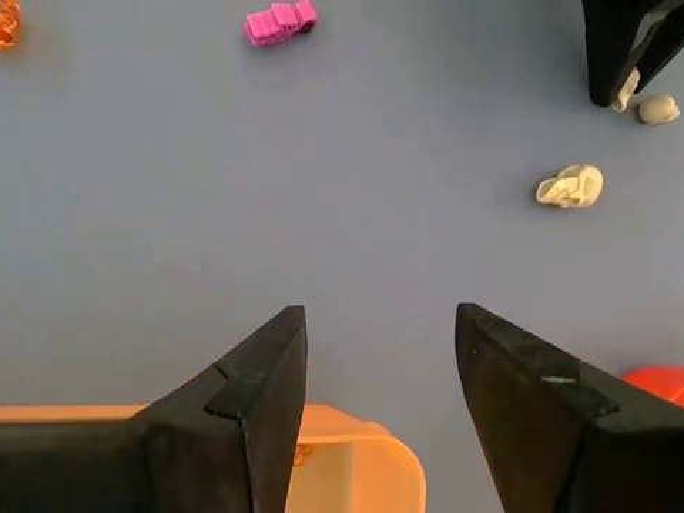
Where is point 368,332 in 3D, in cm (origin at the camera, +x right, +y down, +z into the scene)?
(1.2, 3.6, 22.0)

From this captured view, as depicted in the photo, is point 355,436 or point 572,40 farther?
point 572,40

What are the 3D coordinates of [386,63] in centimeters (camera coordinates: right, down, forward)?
(2.2, -9.7, 23.1)

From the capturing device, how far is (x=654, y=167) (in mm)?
265

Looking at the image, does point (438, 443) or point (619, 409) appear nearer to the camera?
point (619, 409)

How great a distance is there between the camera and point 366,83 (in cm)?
22.8

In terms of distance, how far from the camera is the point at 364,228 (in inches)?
8.77

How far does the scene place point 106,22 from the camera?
201 mm

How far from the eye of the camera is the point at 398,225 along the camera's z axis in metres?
0.227

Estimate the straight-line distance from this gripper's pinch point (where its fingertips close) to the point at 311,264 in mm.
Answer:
110

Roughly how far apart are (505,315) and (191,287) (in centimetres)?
15.4

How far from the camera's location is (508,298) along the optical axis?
0.781 ft

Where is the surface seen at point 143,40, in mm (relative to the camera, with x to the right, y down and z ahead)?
(-89, -97, 204)

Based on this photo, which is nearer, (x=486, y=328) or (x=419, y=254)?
(x=486, y=328)

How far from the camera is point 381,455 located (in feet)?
0.556

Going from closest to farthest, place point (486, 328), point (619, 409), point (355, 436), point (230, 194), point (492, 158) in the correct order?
point (619, 409)
point (486, 328)
point (355, 436)
point (230, 194)
point (492, 158)

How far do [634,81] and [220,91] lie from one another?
0.220 m

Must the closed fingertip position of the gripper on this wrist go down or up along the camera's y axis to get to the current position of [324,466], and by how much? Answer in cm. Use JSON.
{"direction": "down", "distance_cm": 7.7}

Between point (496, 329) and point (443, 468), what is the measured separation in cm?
16.2

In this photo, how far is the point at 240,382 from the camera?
0.068 metres

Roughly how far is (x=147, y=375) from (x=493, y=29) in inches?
9.57

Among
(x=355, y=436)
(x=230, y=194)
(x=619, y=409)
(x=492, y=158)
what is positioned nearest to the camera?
(x=619, y=409)

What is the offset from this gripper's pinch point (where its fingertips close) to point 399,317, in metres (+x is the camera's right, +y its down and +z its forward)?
(0.019, 0.011, 0.115)

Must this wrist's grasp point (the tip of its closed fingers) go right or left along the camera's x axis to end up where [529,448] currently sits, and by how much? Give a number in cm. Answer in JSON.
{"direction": "right", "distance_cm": 2.1}

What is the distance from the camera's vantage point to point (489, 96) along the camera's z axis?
0.243 metres

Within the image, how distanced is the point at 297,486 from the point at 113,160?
0.165 meters

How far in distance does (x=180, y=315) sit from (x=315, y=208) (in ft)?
0.254
